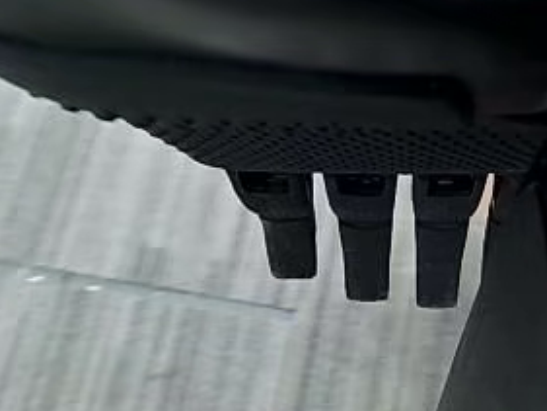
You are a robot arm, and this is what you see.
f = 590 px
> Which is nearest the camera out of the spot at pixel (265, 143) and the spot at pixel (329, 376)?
The spot at pixel (265, 143)
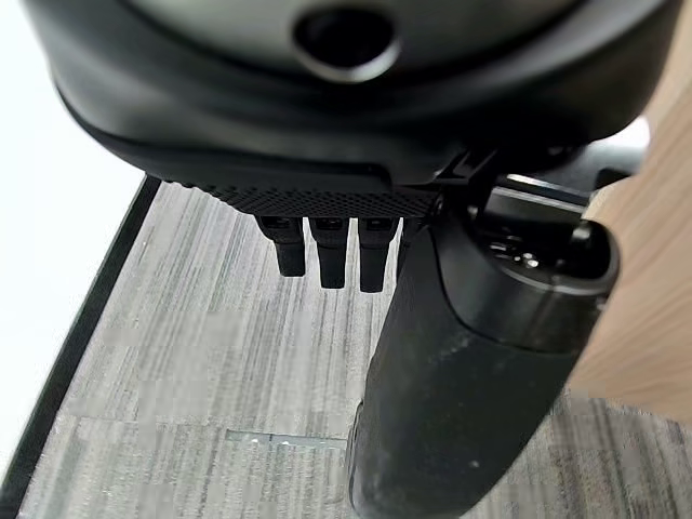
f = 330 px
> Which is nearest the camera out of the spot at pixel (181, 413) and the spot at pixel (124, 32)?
The spot at pixel (124, 32)
